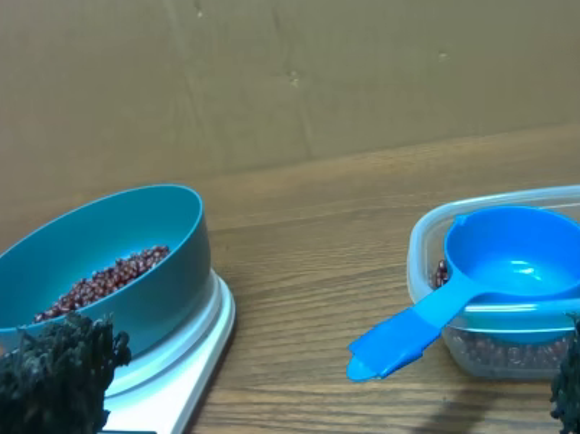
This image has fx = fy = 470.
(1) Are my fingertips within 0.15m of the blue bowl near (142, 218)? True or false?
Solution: false
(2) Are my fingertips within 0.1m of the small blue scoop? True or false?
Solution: false
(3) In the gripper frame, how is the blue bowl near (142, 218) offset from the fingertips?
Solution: left: 0.181m, down: 0.139m, forward: 0.289m
